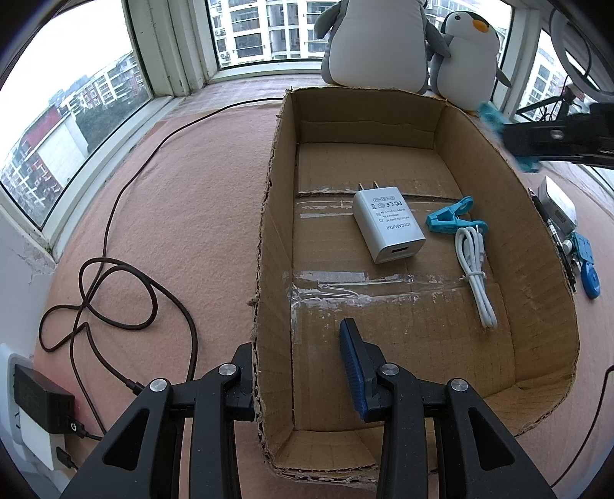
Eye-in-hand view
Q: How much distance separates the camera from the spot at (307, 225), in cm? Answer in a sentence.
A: The range from the camera to the spot at (307, 225) is 16.8 cm.
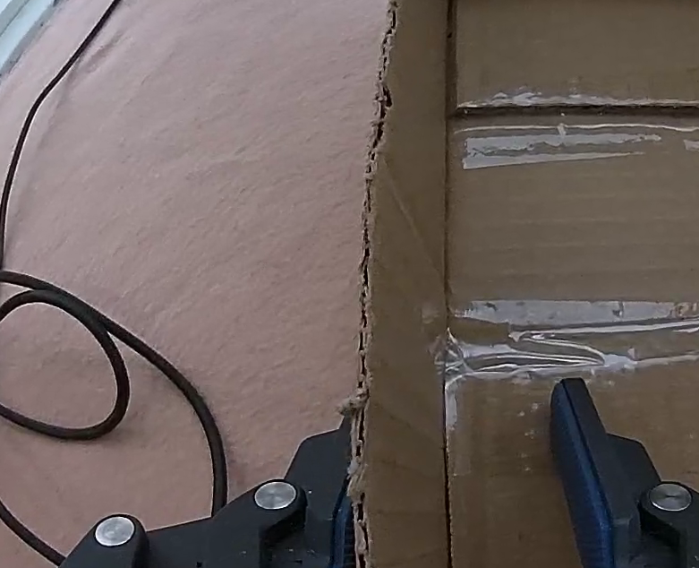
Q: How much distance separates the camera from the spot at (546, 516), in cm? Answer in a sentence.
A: The range from the camera to the spot at (546, 516) is 11.5 cm.
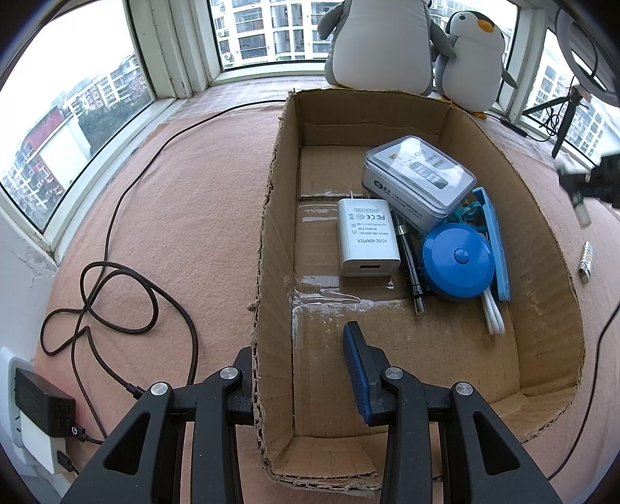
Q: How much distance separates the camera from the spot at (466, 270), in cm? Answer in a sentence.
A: The range from the camera to the spot at (466, 270) is 11.6 cm.
